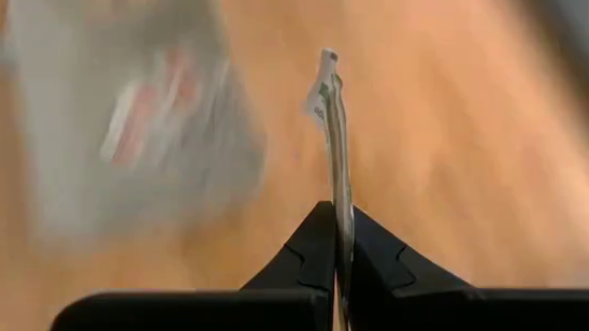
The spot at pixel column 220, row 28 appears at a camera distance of 340 mm.
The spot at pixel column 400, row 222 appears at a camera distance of 300 mm.
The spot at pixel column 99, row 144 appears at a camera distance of 298 mm.
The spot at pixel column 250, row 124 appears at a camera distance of 315 mm.
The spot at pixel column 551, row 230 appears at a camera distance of 305 mm.
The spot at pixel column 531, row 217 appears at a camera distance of 307 mm.
